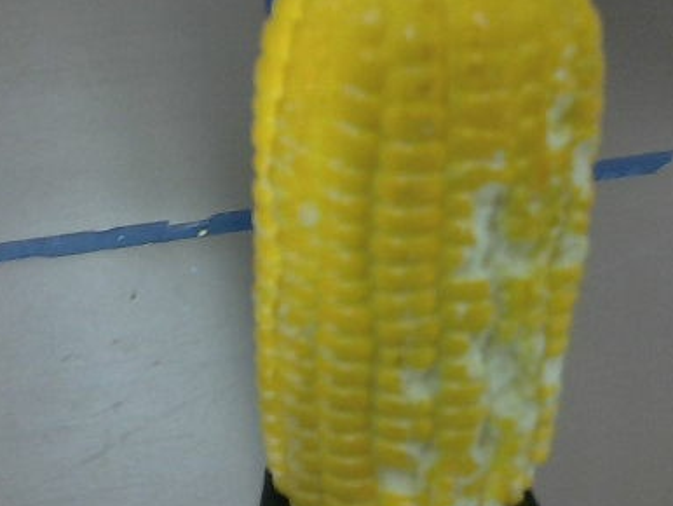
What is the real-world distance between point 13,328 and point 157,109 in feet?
0.43

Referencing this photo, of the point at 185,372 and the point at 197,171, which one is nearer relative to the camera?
the point at 197,171

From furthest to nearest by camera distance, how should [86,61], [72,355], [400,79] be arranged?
1. [72,355]
2. [86,61]
3. [400,79]

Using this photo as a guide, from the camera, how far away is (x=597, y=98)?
4.66 inches

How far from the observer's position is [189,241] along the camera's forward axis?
1.289 feet

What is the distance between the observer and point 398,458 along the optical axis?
0.13m

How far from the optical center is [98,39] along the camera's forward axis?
0.36 metres

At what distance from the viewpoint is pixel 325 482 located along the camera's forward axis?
0.441 ft

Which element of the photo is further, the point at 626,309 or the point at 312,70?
the point at 626,309

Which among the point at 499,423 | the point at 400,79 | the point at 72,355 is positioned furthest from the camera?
the point at 72,355

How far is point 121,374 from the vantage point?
41.1 centimetres

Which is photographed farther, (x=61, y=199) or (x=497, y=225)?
(x=61, y=199)

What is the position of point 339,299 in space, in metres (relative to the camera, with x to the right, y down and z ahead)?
(0.000, 0.007, 0.122)

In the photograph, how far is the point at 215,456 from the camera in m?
0.43

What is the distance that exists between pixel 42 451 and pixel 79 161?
6.02 inches

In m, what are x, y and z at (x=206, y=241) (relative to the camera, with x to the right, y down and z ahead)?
(-0.063, -0.006, 0.394)

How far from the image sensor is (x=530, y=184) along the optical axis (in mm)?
117

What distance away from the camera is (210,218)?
39.0 cm

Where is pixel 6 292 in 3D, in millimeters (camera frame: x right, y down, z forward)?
(-158, 19, 391)

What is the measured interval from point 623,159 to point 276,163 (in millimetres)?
321

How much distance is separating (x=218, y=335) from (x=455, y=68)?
317 mm

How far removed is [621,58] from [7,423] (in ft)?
1.15

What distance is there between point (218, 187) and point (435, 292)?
27.7cm
